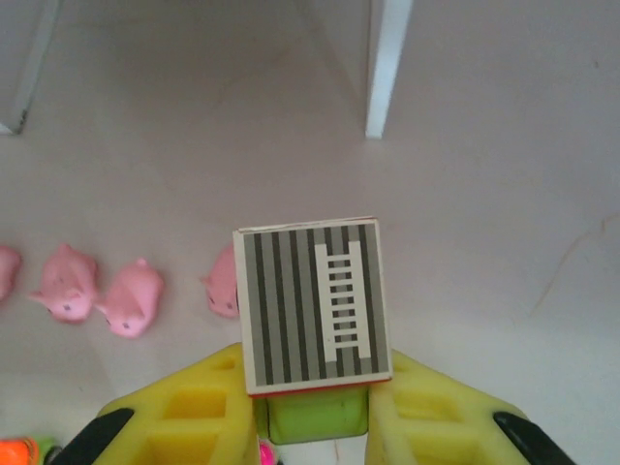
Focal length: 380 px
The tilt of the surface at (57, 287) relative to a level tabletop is 4°.
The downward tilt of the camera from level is 74°.
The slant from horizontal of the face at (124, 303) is 8°.
